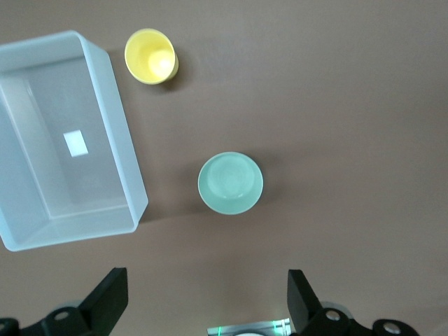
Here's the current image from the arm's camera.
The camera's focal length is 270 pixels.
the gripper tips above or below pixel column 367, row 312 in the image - above
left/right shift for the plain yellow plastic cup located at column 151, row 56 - 12.2 cm left
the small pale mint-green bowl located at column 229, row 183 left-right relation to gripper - right
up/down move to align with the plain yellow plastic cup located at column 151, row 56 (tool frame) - 23.7 cm up
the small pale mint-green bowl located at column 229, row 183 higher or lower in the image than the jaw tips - higher
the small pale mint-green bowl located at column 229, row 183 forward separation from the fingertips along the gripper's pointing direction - 38.6 cm
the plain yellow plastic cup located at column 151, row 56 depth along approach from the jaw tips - 33.6 cm
